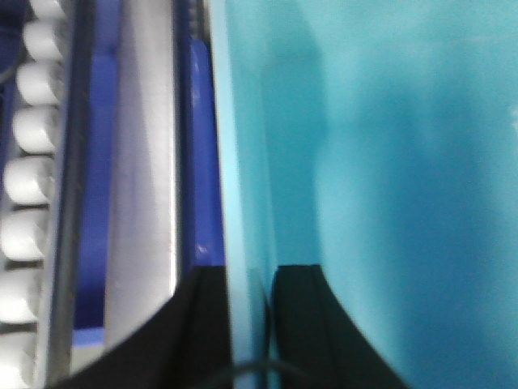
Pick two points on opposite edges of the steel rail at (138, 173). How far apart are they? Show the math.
Physical span ≈ 3.4 cm
Opposite edges: (114, 172), (175, 175)
Apparent span = √((175 - 114)² + (175 - 172)²) = 61 px
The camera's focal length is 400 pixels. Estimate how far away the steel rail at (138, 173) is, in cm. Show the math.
Distance = focal length × physical span / apparent span = 400 × 3.4 / 61 = 22.3 cm
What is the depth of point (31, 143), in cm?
27.0
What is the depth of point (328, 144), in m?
0.206
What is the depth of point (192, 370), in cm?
7.3
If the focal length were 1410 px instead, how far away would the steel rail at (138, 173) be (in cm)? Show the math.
Distance = focal length × physical span / apparent span = 1410 × 3.4 / 61 = 78.6 cm
